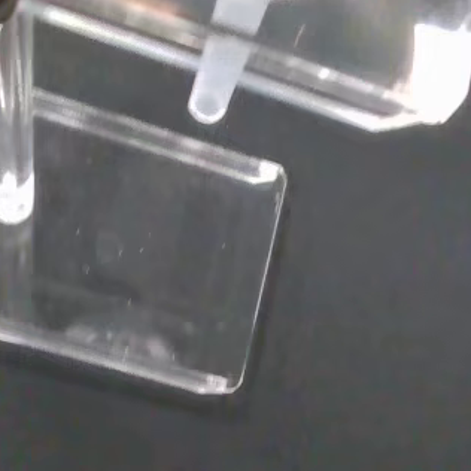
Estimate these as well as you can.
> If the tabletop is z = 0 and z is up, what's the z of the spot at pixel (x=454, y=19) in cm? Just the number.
18.6
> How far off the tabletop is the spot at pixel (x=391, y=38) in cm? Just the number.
18.6
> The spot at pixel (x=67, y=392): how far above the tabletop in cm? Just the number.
0.0
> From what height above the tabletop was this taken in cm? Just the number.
32.7
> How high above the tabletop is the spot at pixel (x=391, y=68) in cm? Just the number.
18.5
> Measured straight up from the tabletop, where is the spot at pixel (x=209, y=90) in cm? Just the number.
12.4
